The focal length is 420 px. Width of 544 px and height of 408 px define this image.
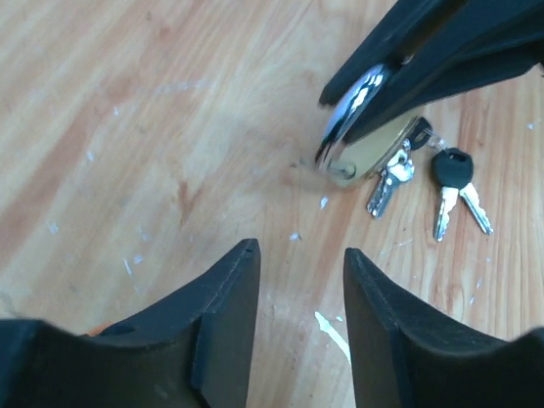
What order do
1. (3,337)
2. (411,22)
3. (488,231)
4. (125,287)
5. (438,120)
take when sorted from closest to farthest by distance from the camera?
(3,337), (411,22), (125,287), (488,231), (438,120)

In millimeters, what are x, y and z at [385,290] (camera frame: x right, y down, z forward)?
(27, 20, 99)

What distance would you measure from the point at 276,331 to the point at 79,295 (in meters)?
0.087

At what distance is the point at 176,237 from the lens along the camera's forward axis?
0.670ft

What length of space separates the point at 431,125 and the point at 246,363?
0.633 feet

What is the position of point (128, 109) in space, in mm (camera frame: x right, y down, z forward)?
(-76, -51, 229)

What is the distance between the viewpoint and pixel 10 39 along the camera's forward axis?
0.769 ft

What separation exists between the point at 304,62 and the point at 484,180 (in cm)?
13.3

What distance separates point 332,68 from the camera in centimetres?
26.6

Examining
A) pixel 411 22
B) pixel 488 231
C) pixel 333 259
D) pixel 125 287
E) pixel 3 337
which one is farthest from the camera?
pixel 488 231

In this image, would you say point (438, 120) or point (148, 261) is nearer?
point (148, 261)

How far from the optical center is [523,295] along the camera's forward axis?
0.221 meters

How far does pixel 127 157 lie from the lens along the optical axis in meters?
0.217

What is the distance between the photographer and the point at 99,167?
212 millimetres

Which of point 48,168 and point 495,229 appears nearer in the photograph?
point 48,168

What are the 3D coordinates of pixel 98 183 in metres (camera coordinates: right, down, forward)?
(-0.084, -0.010, 0.209)

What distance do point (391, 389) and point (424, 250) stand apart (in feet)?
0.556

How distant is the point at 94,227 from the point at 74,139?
4.9cm

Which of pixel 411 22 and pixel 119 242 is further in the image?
pixel 119 242

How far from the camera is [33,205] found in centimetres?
20.0

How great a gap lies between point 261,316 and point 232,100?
0.122 metres

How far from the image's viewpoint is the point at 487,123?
0.269m

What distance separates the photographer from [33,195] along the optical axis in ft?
0.662
